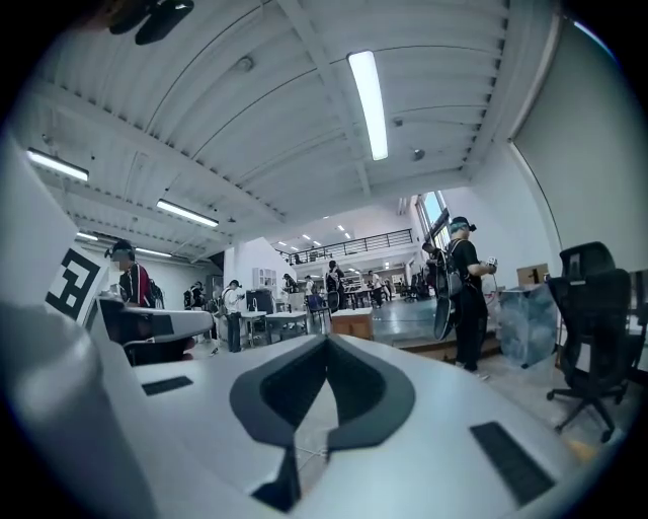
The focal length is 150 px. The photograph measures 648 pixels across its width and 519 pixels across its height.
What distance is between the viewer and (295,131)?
4.481 feet

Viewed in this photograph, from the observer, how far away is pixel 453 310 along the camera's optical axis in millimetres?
1155

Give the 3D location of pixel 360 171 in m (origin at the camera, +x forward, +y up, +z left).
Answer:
(1.958, 1.279, -0.472)

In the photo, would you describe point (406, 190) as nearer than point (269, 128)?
No

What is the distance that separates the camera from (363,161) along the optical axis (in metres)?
1.80

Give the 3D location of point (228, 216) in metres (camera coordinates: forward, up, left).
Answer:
(2.751, 0.937, 2.037)

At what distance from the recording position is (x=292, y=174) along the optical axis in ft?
6.71

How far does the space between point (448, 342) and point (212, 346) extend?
4378mm

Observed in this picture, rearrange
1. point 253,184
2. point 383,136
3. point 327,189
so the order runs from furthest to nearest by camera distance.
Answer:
point 327,189, point 253,184, point 383,136

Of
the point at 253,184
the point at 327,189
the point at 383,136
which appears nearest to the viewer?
the point at 383,136

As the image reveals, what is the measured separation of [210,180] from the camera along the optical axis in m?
1.65

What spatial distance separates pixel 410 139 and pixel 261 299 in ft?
13.57

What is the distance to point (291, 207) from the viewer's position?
289.0 cm

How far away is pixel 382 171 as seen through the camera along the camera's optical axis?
2.15 metres

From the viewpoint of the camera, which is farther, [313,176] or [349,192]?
[349,192]

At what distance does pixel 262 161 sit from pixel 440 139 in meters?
2.42

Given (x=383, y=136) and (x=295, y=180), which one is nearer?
(x=383, y=136)

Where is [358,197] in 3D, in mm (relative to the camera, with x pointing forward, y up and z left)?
(2637, 1184, -571)

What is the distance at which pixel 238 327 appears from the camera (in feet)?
9.07

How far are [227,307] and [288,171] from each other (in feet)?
8.73

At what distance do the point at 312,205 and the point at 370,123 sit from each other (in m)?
1.97

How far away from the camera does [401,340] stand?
80.08 inches

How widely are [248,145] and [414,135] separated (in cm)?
204.2
